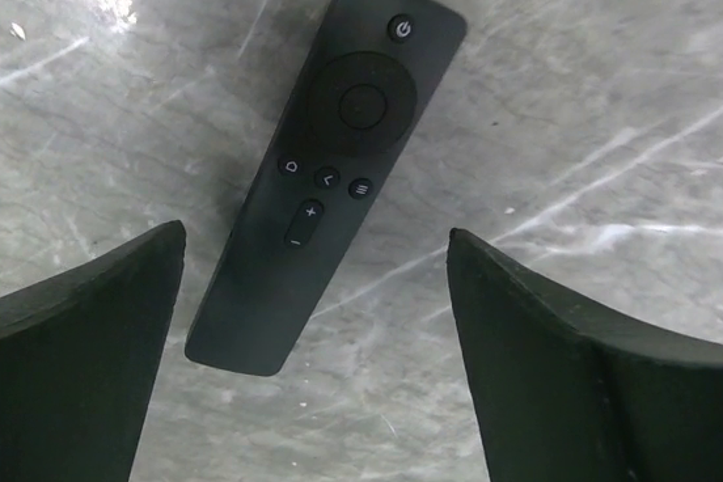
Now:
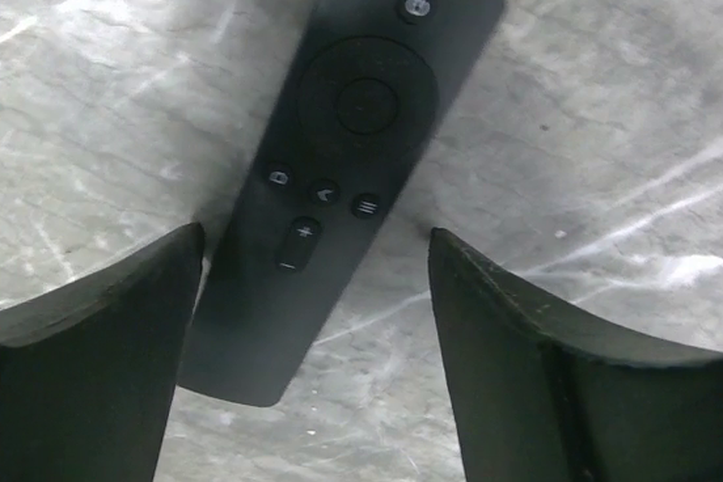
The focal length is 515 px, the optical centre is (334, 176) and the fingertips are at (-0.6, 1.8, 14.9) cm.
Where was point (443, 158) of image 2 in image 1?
[417, 150]
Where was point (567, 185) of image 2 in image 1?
[513, 169]
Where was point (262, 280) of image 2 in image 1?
[272, 257]
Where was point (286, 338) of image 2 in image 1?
[288, 312]
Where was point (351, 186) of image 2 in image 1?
[349, 172]
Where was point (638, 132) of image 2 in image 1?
[564, 126]
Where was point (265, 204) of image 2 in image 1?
[278, 190]
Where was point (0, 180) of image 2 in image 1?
[39, 178]
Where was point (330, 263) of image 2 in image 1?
[329, 241]
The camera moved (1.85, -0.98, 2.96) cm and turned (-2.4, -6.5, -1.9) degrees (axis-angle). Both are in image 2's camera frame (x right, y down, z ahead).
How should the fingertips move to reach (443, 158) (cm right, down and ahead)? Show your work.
Match in image 1: (417, 150)
Lens distortion: small
With the camera's turn undone = (417, 150) rotated by (2.4, 6.5, 1.9) degrees = (480, 131)
Shift in x = 480 − 443 = 37 px
Pixels from centre = 480 − 334 = 146 px
Depth = (focal length × move right − pixels from centre × move ahead) / shift = (515 × 1.85 − 146 × 2.96) / 37 = (952.75 − 432.16) / 37 = 520.59 / 37 = 14.1 cm
Right of the camera = (x − centre x) × depth / focal length = (443 − 334) × 14.1 / 515 = 3.0 cm
Down from the camera = (y − centre y) × depth / focal length = (158 − 176) × 14.1 / 515 = -0.5 cm
From the fingertips = (right, down, depth) − fingertips = (3.0, -0.5, 14.1) − (-0.6, 1.8, 14.9) = (3.6, -2.3, -0.8) cm
Between the fingers? no
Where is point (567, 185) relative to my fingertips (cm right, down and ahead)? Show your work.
Match in image 1: (513, 169)
Lens distortion: small
With the camera's turn undone = (513, 169) rotated by (2.4, 6.5, 1.9) degrees = (582, 154)
Shift in y = 154 − 185 = -31 px
Pixels from centre = 154 − 176 = -22 px
Depth = (focal length × move down − pixels from centre × move ahead) / shift = (515 × (-0.98) − (-22) × 2.96) / (-31) = (-504.7 − (-65.12)) / (-31) = -439.58 / (-31) = 14.2 cm
Right of the camera = (x − centre x) × depth / focal length = (567 − 334) × 14.2 / 515 = 6.4 cm
Down from the camera = (y − centre y) × depth / focal length = (185 − 176) × 14.2 / 515 = 0.2 cm
From the fingertips = (right, down, depth) − fingertips = (6.4, 0.2, 14.2) − (-0.6, 1.8, 14.9) = (7.0, -1.6, -0.7) cm
Between the fingers? no
